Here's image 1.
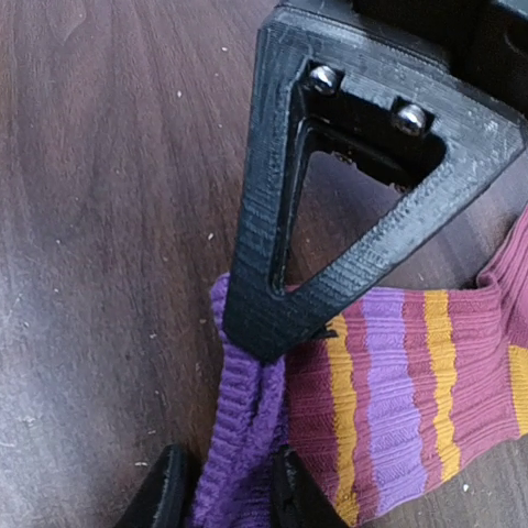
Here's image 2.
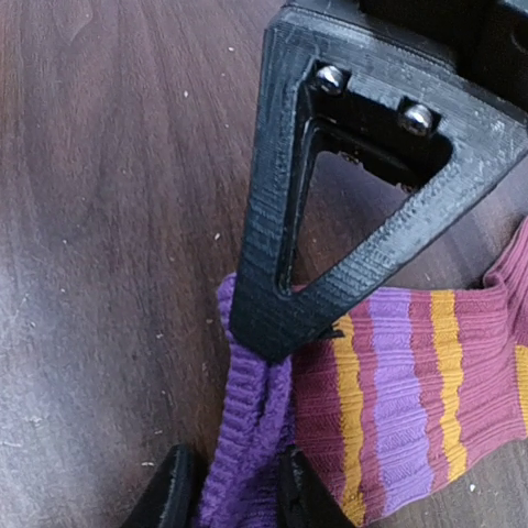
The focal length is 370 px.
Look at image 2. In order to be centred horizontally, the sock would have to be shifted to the left.
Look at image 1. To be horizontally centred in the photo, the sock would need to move left.
